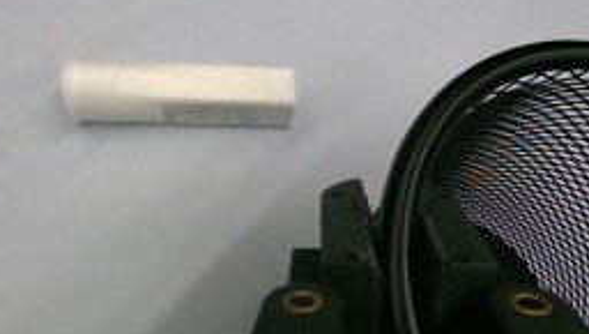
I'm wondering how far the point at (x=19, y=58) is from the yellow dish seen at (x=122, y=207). Can't see any yellow dish
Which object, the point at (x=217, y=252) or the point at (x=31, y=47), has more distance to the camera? The point at (x=31, y=47)
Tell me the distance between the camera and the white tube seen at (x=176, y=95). Around 20.9 cm
